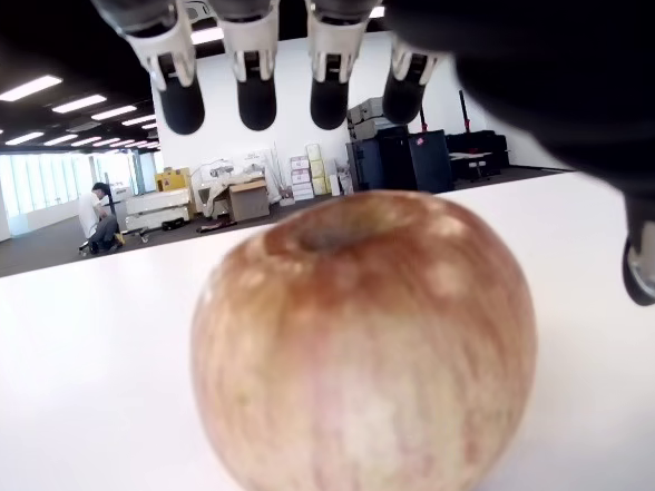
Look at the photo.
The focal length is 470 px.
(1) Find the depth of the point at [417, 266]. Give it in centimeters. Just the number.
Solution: 7.6
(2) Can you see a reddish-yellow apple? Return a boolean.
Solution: True
